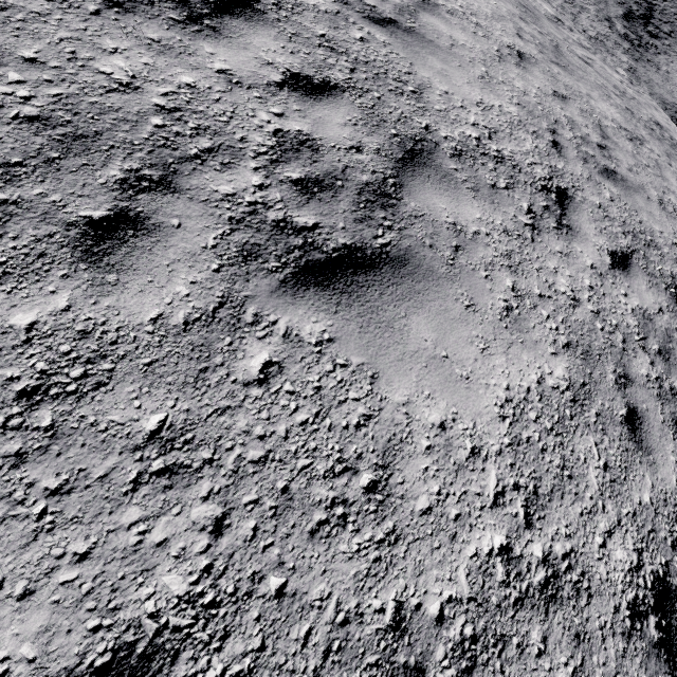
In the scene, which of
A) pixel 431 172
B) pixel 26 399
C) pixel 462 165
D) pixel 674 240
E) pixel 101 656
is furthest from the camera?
pixel 674 240

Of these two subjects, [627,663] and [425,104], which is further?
[425,104]

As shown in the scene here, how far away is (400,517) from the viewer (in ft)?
5.92

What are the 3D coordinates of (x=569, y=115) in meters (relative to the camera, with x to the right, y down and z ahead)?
(4.07, -3.92, 5.96)

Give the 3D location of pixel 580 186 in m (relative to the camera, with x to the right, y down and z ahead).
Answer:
(3.29, -2.07, 4.61)

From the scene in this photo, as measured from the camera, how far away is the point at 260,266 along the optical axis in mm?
2104

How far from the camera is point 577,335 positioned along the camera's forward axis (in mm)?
3109

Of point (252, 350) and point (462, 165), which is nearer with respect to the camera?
point (252, 350)

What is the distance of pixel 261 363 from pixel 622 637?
268 cm

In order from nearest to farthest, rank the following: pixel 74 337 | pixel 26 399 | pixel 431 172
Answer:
pixel 26 399 < pixel 74 337 < pixel 431 172

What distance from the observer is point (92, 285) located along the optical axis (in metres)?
1.68

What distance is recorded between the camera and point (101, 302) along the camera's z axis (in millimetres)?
1662

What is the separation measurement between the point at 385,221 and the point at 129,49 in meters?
2.19

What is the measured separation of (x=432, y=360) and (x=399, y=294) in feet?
1.74

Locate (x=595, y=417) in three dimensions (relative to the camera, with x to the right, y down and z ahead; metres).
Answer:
(2.07, 0.64, 2.74)

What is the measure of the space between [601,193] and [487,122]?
2.12m

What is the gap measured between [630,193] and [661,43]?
3137 inches

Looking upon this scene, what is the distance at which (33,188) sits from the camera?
1759 millimetres

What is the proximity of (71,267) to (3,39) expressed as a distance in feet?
5.48

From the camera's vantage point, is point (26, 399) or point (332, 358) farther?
point (332, 358)

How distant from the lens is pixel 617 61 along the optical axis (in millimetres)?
37438

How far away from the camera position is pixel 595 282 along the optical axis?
3650mm

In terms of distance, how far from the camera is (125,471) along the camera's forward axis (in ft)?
4.71
